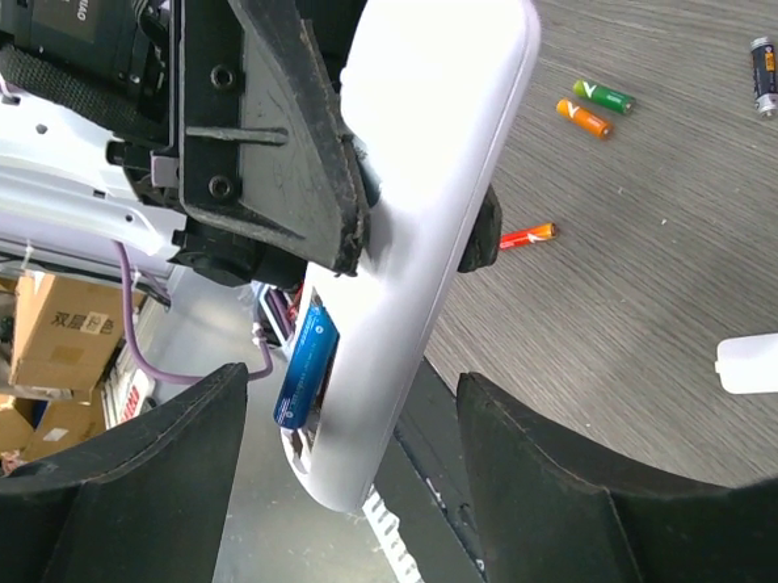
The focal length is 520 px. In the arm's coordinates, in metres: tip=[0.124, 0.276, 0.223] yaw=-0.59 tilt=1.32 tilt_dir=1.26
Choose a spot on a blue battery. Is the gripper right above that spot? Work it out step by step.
Blue battery: at (315, 344)
Spot straight below the gripper: (350, 376)
Offset right in the picture ≈ 0.008 m, after correcting for the viewing angle (in raw pixels, the point is left of the landing spot)
Offset up in the picture ≈ 0.004 m
Picture right, in the arm's axes = (cos(yaw), sin(yaw)) = (cos(-0.59), sin(-0.59)) = (0.831, -0.556)
Picture up, in the arm's axes = (-sin(yaw), cos(yaw)) = (0.556, 0.831)
Move = offset right × picture right + offset up × picture up = 0.008 × (0.831, -0.556) + 0.004 × (0.556, 0.831) = (0.009, -0.001) m
Goal = tip + move = (0.124, 0.276) + (0.009, -0.001) = (0.133, 0.275) m
Length of the move = √(0.009² + (-0.001)²) = 0.009 m
Lined up (within 0.02 m)? 0.009 < 0.02, so yes
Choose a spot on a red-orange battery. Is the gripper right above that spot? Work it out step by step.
Red-orange battery: at (581, 117)
Spot straight below the gripper: (350, 376)
Offset right in the picture ≈ 0.006 m
Offset up in the picture ≈ 0.194 m
Picture right, in the arm's axes = (cos(yaw), sin(yaw)) = (cos(-0.59), sin(-0.59)) = (0.831, -0.556)
Picture up, in the arm's axes = (-sin(yaw), cos(yaw)) = (0.556, 0.831)
Move = offset right × picture right + offset up × picture up = 0.006 × (0.831, -0.556) + 0.194 × (0.556, 0.831) = (0.113, 0.158) m
Goal = tip + move = (0.124, 0.276) + (0.113, 0.158) = (0.237, 0.434) m
Length of the move = √(0.113² + 0.158²) = 0.194 m
Lined up (within 0.02 m)? 0.194 ≥ 0.02, so no
